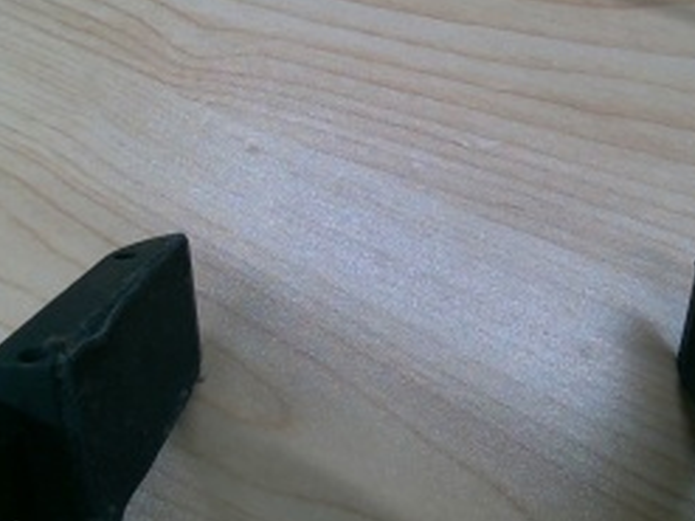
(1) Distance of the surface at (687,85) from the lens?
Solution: 12.4 centimeters.
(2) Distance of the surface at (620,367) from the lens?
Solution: 9.9 centimeters.
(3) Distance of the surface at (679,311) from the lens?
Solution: 10.3 centimeters.
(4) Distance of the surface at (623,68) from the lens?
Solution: 12.6 centimeters.
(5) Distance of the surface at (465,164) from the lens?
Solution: 11.8 centimeters.
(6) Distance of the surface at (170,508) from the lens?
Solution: 9.5 centimeters.
